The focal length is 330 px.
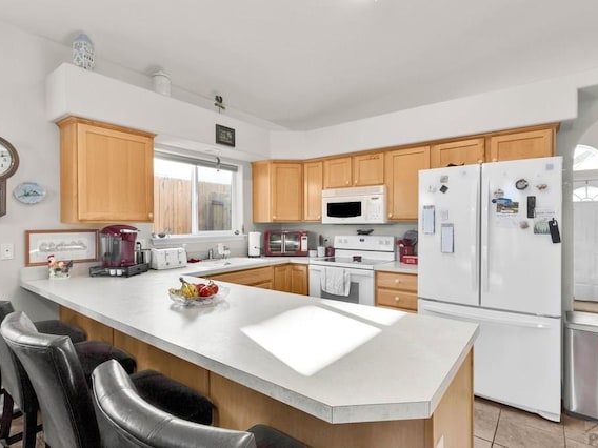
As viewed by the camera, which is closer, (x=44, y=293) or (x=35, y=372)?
(x=35, y=372)

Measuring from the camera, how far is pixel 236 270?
129 inches

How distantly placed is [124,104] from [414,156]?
268cm

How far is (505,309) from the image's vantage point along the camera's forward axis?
2.40m

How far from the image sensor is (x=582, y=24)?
7.66 ft

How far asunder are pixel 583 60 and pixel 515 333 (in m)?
2.33

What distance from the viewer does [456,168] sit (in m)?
2.62

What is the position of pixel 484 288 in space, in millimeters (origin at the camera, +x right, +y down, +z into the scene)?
(1356, 474, 2473)

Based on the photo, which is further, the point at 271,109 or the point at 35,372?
the point at 271,109

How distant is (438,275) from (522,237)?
63 cm

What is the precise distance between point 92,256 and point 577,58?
14.1 ft

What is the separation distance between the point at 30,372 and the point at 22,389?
1.70 feet

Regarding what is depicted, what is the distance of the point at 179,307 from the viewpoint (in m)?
1.62

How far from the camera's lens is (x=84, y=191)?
2394mm

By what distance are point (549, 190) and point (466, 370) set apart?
5.30 ft

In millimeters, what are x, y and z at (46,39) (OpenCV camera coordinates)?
(-1914, -1401, 2466)

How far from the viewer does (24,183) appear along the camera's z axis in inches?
92.2

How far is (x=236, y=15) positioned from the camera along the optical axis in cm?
221

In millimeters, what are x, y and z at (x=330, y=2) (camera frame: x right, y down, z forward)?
(193, -1390, 2093)

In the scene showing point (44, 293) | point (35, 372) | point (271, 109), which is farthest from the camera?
point (271, 109)

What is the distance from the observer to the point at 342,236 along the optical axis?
4131 mm

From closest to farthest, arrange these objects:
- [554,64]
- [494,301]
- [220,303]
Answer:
[220,303]
[494,301]
[554,64]

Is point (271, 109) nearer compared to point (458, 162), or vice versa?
point (458, 162)
